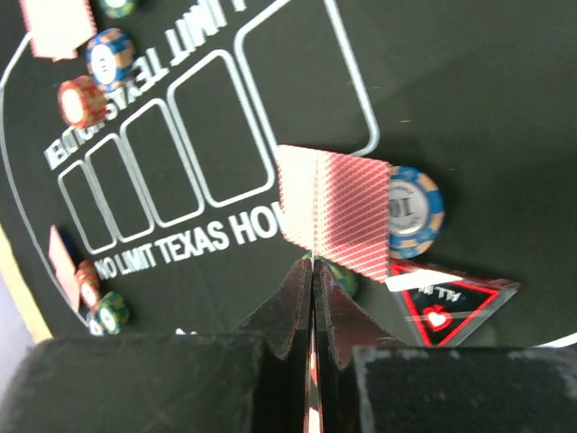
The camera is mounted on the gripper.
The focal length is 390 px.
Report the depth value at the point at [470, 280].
7.3 in
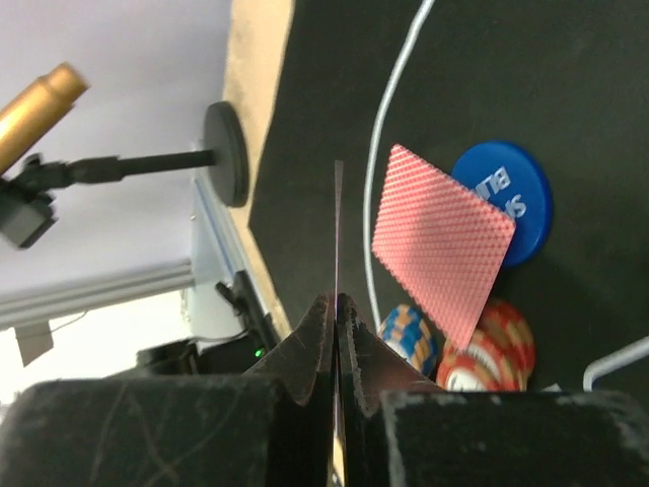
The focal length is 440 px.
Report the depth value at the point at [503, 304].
7.0 in
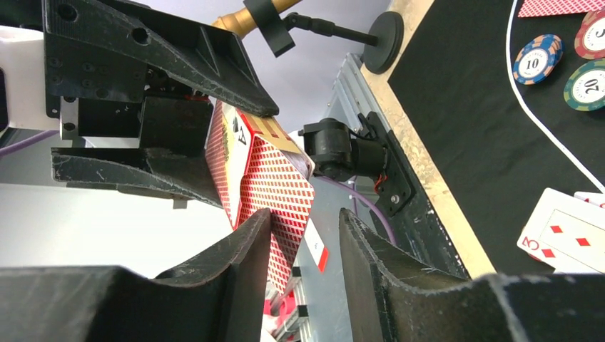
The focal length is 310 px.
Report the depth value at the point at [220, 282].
2.5 in
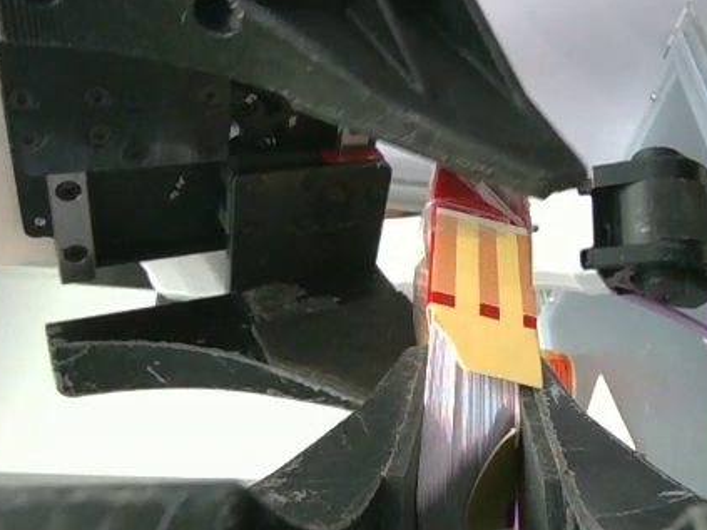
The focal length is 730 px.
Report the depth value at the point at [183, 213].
8.6 in
